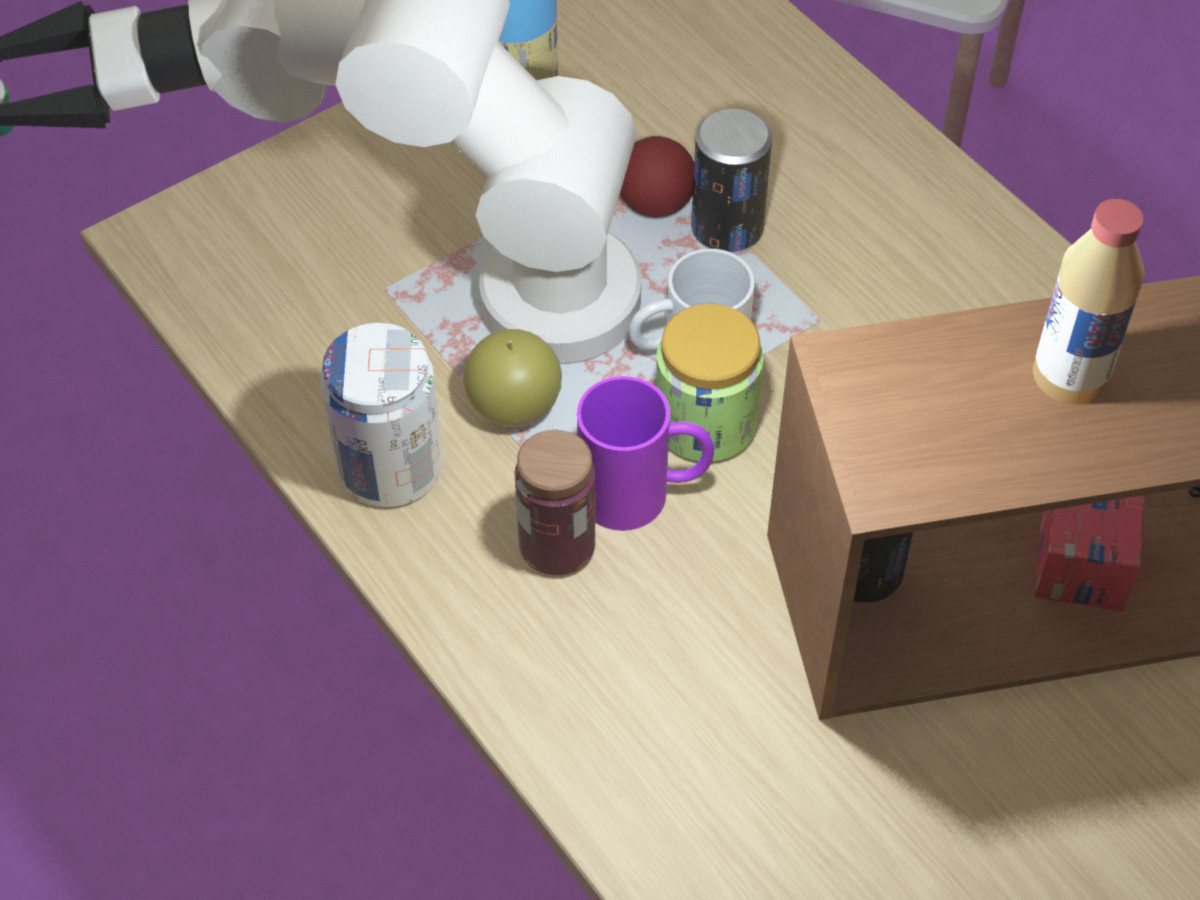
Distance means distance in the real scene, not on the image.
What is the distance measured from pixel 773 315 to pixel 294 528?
3.357ft

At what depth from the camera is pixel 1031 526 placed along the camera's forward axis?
1.63 metres

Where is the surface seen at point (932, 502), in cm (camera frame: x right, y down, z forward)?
(22.2, 3.5, 134.1)

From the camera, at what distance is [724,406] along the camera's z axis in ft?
5.28

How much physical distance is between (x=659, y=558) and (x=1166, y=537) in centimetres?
40.9

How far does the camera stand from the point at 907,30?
314.9 cm

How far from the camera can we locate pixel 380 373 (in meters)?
1.55

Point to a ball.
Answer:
(658, 177)

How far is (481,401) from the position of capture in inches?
65.13

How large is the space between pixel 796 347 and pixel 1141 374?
0.24m

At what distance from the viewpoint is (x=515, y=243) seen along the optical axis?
64.38 inches

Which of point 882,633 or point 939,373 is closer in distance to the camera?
point 939,373

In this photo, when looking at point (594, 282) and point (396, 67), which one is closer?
point (396, 67)

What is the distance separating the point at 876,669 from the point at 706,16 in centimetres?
75.4

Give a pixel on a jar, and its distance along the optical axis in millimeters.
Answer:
[382,414], 1550 millimeters

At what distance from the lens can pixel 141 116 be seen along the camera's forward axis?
3.04m

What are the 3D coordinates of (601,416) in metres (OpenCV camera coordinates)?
(0.001, -0.027, 1.619)

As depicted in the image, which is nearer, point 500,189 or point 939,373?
point 939,373

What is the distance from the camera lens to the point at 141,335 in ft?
9.16
